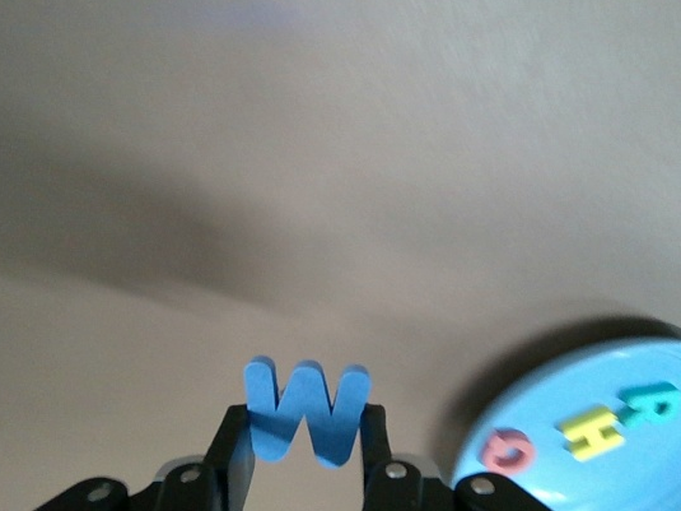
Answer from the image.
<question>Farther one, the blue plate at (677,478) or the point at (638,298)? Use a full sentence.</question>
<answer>Of the two, the blue plate at (677,478) and the point at (638,298), the farther is the blue plate at (677,478).</answer>
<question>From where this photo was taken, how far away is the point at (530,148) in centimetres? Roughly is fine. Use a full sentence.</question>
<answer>Relative to the camera, the point at (530,148) sits at a depth of 22cm.</answer>
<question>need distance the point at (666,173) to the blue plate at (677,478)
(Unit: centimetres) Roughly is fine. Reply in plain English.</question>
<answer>Straight-line distance, the point at (666,173) to the blue plate at (677,478): 22cm.</answer>
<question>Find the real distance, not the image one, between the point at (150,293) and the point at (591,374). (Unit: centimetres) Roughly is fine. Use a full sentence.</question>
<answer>The distance from the point at (150,293) to the point at (591,374) is 25cm.</answer>
